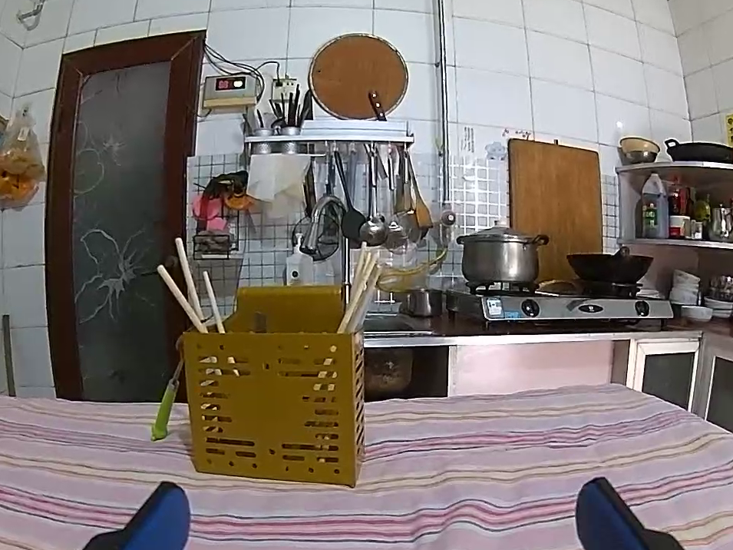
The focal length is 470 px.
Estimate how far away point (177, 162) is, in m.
1.554
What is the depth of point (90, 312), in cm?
161.3
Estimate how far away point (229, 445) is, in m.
0.399
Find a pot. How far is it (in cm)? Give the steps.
Position in the image: (500, 253)
Edge pixels: (462, 254), (537, 255)
Apparent size = √((537 − 462)² + (255 − 254)²) = 75 px
Actual size ≈ 23.1 cm
Distance = focal length × actual size / apparent size = 470 × 23.1 / 75 = 144.8 cm
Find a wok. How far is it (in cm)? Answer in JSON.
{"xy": [619, 267], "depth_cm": 139.8}
